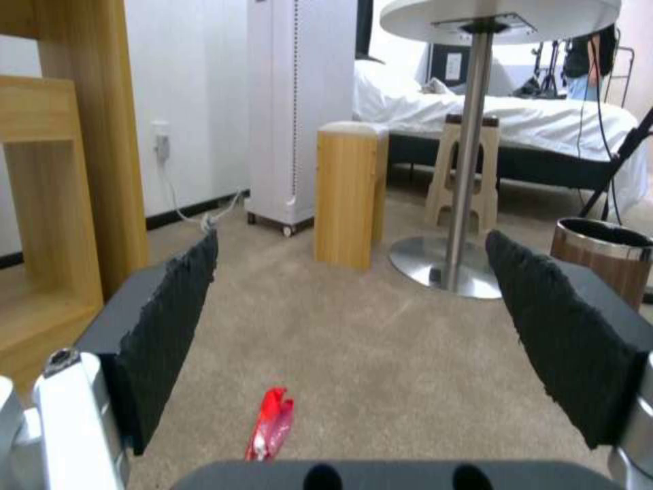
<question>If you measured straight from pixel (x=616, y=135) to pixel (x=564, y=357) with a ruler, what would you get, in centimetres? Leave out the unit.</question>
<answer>224.2</answer>
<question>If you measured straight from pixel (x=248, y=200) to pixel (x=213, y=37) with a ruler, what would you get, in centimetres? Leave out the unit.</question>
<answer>67.6</answer>
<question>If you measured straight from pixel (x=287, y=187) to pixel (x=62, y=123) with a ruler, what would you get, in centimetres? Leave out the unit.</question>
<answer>90.8</answer>
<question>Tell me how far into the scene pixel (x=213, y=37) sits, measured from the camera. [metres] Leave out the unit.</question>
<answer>1.730</answer>
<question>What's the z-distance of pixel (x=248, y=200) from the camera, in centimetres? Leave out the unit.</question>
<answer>166.2</answer>
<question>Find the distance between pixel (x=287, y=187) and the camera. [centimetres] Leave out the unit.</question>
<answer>151.0</answer>
